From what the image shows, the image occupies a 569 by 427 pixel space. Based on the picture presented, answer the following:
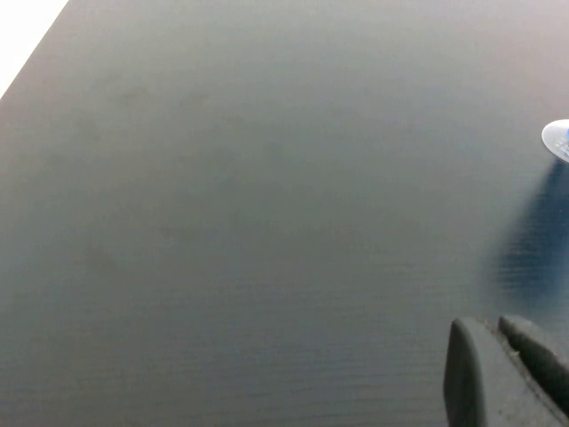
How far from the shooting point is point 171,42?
1.322ft

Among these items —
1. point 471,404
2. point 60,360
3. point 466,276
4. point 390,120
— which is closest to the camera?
point 471,404

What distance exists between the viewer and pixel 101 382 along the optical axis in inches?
7.12

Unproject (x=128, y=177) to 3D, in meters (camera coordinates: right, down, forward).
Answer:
(-0.079, -0.021, 0.269)

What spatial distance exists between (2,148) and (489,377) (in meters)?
0.273

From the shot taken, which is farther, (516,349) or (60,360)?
(60,360)

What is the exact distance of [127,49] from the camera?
15.30 inches

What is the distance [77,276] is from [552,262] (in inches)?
7.88

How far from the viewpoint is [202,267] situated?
0.224 metres

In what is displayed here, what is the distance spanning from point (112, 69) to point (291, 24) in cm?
15.9

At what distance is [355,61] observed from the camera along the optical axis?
1.294ft

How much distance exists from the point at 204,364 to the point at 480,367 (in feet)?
0.383

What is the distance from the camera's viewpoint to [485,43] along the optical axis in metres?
0.436

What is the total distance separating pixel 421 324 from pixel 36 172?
19.5cm

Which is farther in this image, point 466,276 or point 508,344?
point 466,276

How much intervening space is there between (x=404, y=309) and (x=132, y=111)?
0.200 metres

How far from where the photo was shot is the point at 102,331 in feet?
0.645

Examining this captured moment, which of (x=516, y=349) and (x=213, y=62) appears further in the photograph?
(x=213, y=62)

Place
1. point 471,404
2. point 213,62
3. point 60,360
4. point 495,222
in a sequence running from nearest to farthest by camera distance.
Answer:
point 471,404 → point 60,360 → point 495,222 → point 213,62

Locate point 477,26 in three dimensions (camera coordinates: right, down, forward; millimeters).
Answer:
(162, -164, 464)

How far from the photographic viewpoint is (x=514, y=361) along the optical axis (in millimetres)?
93

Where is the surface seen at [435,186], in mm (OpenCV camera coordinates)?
(76, -17, 278)

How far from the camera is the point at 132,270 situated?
0.220 meters
